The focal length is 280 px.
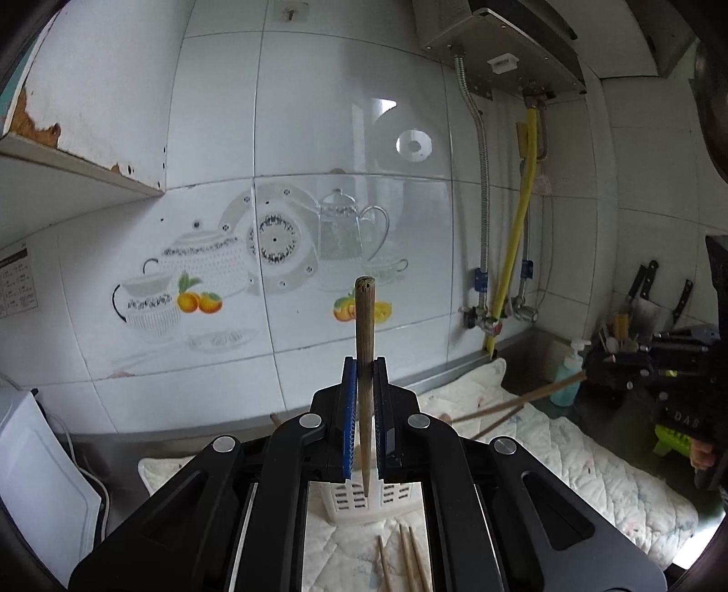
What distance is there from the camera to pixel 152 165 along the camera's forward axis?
0.714ft

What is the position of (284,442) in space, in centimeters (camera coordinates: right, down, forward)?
(-2.3, 4.2, 6.9)

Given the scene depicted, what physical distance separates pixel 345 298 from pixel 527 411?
0.473 metres

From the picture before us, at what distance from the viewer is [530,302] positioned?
2.128ft

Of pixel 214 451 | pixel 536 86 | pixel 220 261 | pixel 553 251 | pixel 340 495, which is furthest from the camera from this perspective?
pixel 553 251

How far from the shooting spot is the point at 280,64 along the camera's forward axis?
28.7cm

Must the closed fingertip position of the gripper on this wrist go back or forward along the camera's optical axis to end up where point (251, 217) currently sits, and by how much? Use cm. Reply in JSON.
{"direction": "forward", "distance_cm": 20.6}

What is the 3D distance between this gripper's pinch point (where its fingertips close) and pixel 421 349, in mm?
403

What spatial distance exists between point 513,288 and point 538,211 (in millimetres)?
219

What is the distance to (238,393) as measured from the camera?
382 millimetres

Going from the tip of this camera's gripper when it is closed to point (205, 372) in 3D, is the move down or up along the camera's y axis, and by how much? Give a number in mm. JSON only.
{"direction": "down", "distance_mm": 80}

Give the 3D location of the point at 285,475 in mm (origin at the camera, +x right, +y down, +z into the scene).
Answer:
(-20, 44, 56)

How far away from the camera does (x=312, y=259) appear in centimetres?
38.6

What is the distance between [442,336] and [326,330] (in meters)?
0.238

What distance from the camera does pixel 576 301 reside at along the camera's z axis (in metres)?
0.549

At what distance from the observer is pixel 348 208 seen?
39.1 centimetres

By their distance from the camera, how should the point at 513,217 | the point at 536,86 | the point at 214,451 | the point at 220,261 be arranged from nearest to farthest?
the point at 214,451, the point at 220,261, the point at 536,86, the point at 513,217

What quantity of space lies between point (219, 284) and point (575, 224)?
2.395ft

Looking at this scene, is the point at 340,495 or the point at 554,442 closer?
the point at 340,495

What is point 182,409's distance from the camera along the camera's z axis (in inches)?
13.60

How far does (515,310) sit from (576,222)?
268 mm

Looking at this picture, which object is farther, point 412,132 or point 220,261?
point 412,132

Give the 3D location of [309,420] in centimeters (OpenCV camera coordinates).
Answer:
(-1.8, 3.9, 7.9)

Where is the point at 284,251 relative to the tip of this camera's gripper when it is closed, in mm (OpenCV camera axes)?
(-111, -93, 236)

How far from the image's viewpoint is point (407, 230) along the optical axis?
44.2 centimetres

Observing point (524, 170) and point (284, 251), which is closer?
point (284, 251)

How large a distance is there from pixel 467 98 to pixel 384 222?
25.4 cm
